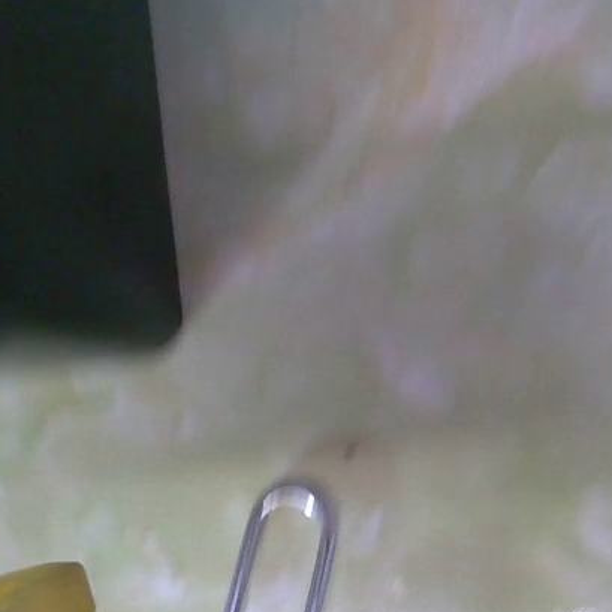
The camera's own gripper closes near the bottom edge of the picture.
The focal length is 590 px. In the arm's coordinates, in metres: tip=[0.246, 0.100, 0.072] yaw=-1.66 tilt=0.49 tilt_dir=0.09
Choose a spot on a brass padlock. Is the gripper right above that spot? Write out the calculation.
Brass padlock: pixel (291, 494)
Going straight down, the gripper lands at: (396, 504)
Error right in the picture ≈ -0.028 m
Error up in the picture ≈ 0.003 m
Picture right, in the arm's axes = (cos(yaw), sin(yaw)) = (cos(-1.66), sin(-1.66)) = (-0.089, -0.996)
Picture up, in the arm's axes = (-sin(yaw), cos(yaw)) = (0.996, -0.089)
Move = error right × picture right + error up × picture up = -0.028 × (-0.089, -0.996) + 0.003 × (0.996, -0.089) = (0.005, 0.028) m
New position = tip + move = (0.246, 0.100) + (0.005, 0.028) = (0.251, 0.128) m
Length of the move = √(0.005² + 0.028²) = 0.028 m
Lined up (within 0.02 m)? 0.028 ≥ 0.02, so no
